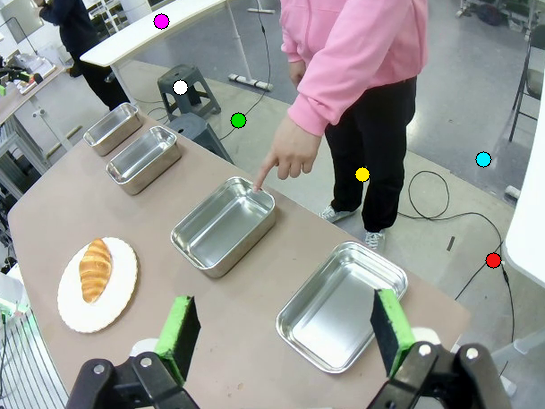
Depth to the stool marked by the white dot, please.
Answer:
218cm
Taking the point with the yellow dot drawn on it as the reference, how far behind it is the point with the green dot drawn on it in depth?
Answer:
99cm
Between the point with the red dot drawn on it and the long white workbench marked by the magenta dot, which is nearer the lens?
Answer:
The point with the red dot drawn on it
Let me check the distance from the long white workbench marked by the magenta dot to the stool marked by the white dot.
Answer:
57cm
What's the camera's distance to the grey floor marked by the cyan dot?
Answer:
165cm
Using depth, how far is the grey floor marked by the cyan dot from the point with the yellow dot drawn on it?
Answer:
92cm
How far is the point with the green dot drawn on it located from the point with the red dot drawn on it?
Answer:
196cm
